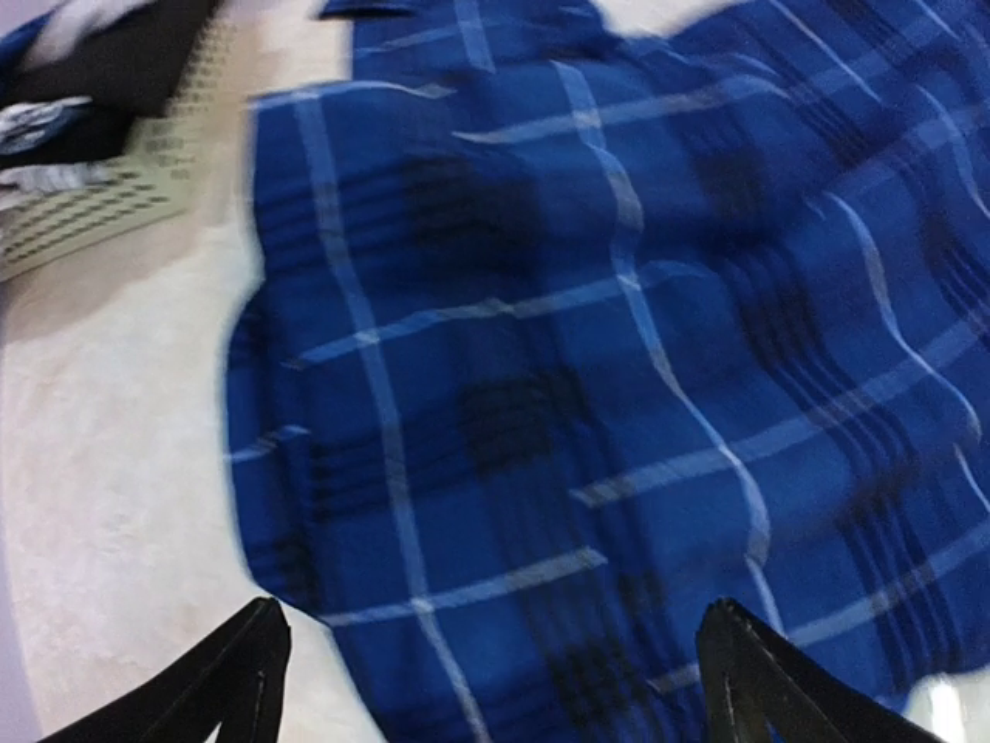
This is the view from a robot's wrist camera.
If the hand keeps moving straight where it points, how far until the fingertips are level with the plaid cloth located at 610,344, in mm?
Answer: 154 mm
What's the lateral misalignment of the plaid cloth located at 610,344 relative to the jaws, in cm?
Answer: 5.3 cm to the right
